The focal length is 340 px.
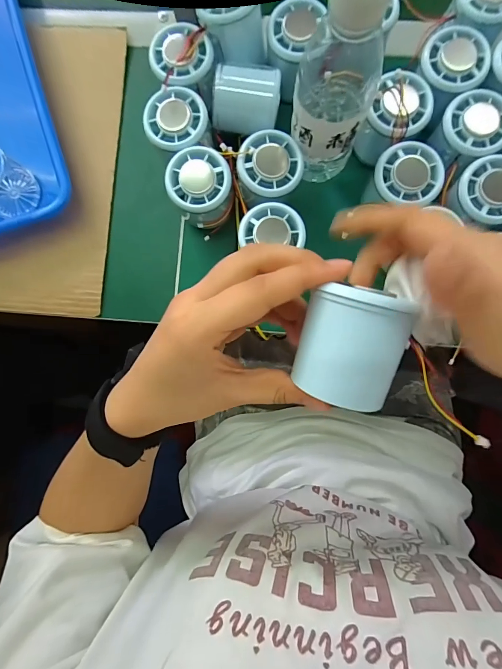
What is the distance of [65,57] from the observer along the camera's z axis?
0.363m

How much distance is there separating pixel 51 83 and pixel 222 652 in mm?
527

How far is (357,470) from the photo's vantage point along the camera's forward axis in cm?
37.3

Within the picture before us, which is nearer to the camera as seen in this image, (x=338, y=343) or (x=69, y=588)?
(x=338, y=343)

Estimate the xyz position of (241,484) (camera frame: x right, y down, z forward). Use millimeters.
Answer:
(-12, 182, 406)

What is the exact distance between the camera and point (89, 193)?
1.164 feet

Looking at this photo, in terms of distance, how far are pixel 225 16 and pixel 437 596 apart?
0.469 m

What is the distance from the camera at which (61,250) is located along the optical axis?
345 mm

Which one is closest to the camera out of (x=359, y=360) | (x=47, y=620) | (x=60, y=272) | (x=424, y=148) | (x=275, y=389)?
(x=359, y=360)

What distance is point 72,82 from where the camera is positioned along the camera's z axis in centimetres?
36.1

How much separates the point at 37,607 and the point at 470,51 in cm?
53.2

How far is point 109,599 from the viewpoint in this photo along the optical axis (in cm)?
24.1

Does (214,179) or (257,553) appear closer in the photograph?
(257,553)

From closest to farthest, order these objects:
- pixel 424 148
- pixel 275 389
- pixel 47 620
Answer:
1. pixel 275 389
2. pixel 47 620
3. pixel 424 148

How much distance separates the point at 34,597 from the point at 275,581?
156 mm

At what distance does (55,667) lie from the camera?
19.6 centimetres

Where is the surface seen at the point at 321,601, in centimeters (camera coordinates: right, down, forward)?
(4.6, 17.5, 21.9)

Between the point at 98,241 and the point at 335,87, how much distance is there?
0.864 feet

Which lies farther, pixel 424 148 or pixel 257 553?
pixel 424 148

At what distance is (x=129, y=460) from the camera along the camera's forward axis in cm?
21.7

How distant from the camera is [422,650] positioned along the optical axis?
18.7 cm

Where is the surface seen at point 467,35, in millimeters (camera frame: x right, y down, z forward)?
(186, -257, 287)

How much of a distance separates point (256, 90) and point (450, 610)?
41.3 centimetres
